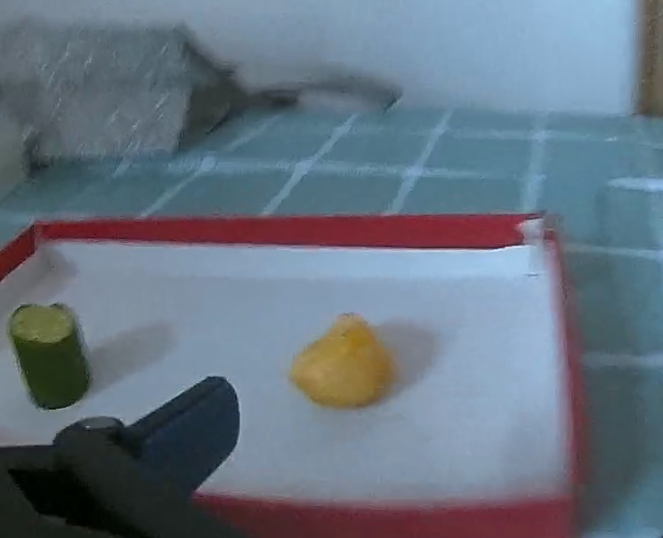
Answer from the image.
Measure the point at 278,418 to the point at 546,54, straight line. Use millimetres.
619 mm
By how much does the camera's distance to the point at 546,54 exceed its distance to the point at 238,277, in millimetres?
349 mm
Which of the point at 514,188 and the point at 142,331 is at the greater distance from the camera?
the point at 514,188
